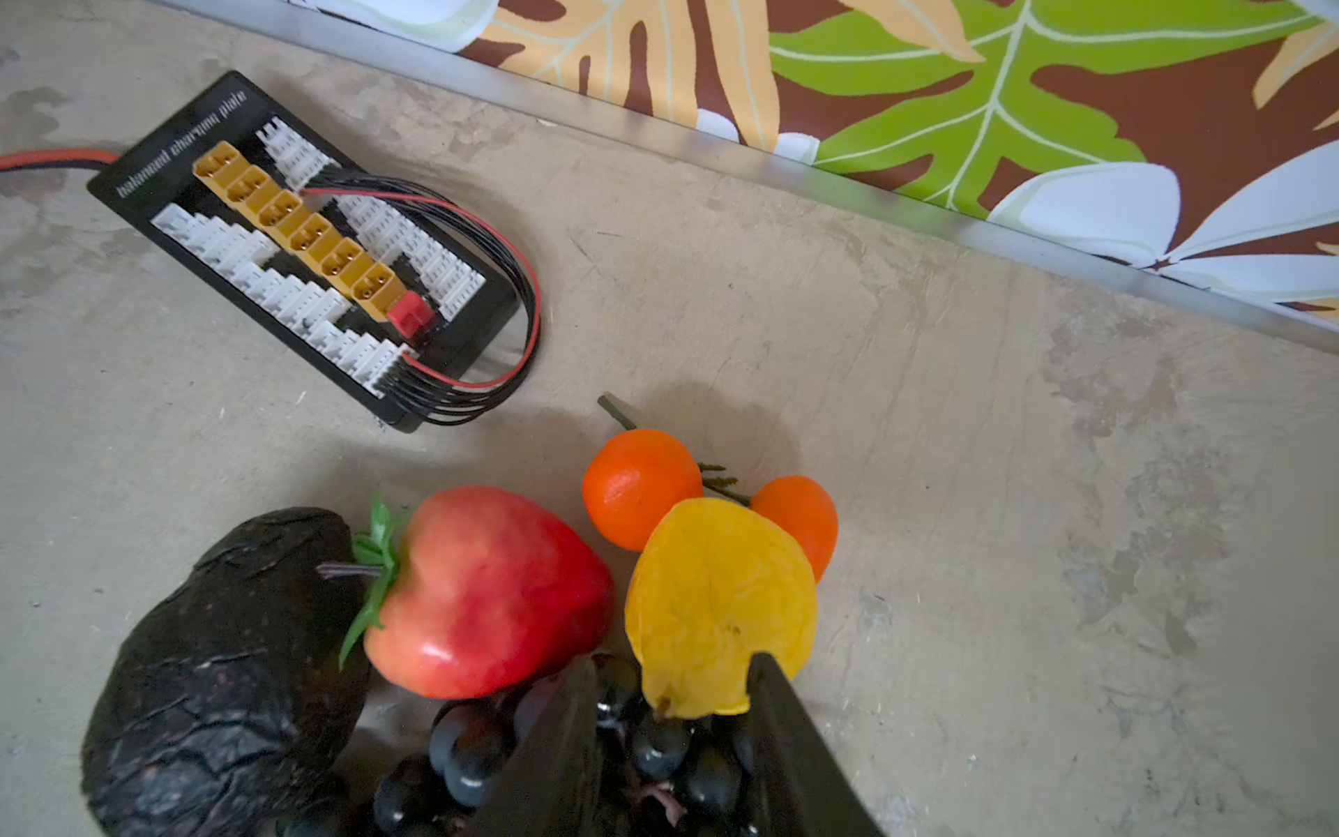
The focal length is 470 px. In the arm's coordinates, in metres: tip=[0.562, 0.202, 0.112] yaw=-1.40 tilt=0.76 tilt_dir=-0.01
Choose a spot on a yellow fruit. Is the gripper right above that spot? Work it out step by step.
Yellow fruit: pixel (722, 597)
Spot straight below the gripper: (651, 660)
Offset right in the picture ≈ 0.019 m
Offset up in the picture ≈ 0.014 m
Picture right, in the arm's axes = (cos(yaw), sin(yaw)) = (cos(-1.40), sin(-1.40)) = (0.170, -0.985)
Picture up, in the arm's axes = (-sin(yaw), cos(yaw)) = (0.985, 0.170)
Move = offset right × picture right + offset up × picture up = 0.019 × (0.170, -0.985) + 0.014 × (0.985, 0.170) = (0.017, -0.016) m
New position = tip + move = (0.562, 0.202) + (0.017, -0.016) = (0.579, 0.186) m
Length of the move = √(0.017² + (-0.016)²) = 0.023 m
Lined up (within 0.02 m)? 0.023 ≥ 0.02, so no
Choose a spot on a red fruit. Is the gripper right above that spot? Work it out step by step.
Red fruit: pixel (499, 602)
Spot straight below the gripper: (651, 660)
Offset right in the picture ≈ -0.042 m
Offset up in the picture ≈ 0.011 m
Picture right, in the arm's axes = (cos(yaw), sin(yaw)) = (cos(-1.40), sin(-1.40)) = (0.170, -0.985)
Picture up, in the arm's axes = (-sin(yaw), cos(yaw)) = (0.985, 0.170)
Move = offset right × picture right + offset up × picture up = -0.042 × (0.170, -0.985) + 0.011 × (0.985, 0.170) = (0.004, 0.043) m
New position = tip + move = (0.562, 0.202) + (0.004, 0.043) = (0.566, 0.245) m
Length of the move = √(0.004² + 0.043²) = 0.043 m
Lined up (within 0.02 m)? 0.043 ≥ 0.02, so no
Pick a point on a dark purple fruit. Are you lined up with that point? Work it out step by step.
Dark purple fruit: pixel (662, 739)
Spot straight below the gripper: (651, 660)
Offset right in the picture ≈ 0.005 m
Offset up in the picture ≈ -0.022 m
Picture right, in the arm's axes = (cos(yaw), sin(yaw)) = (cos(-1.40), sin(-1.40)) = (0.170, -0.985)
Picture up, in the arm's axes = (-sin(yaw), cos(yaw)) = (0.985, 0.170)
Move = offset right × picture right + offset up × picture up = 0.005 × (0.170, -0.985) + (-0.022) × (0.985, 0.170) = (-0.021, -0.009) m
New position = tip + move = (0.562, 0.202) + (-0.021, -0.009) = (0.541, 0.193) m
Length of the move = √((-0.021)² + (-0.009)²) = 0.023 m
Lined up (within 0.02 m)? 0.023 ≥ 0.02, so no
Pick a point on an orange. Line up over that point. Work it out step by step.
Orange: pixel (644, 475)
Spot straight below the gripper: (651, 660)
Offset right in the picture ≈ 0.000 m
Offset up in the picture ≈ 0.049 m
Picture right, in the arm's axes = (cos(yaw), sin(yaw)) = (cos(-1.40), sin(-1.40)) = (0.170, -0.985)
Picture up, in the arm's axes = (-sin(yaw), cos(yaw)) = (0.985, 0.170)
Move = offset right × picture right + offset up × picture up = 0.000 × (0.170, -0.985) + 0.049 × (0.985, 0.170) = (0.048, 0.008) m
New position = tip + move = (0.562, 0.202) + (0.048, 0.008) = (0.610, 0.210) m
Length of the move = √(0.048² + 0.008²) = 0.049 m
Lined up already (within 0.02 m)? 0.049 ≥ 0.02, so no
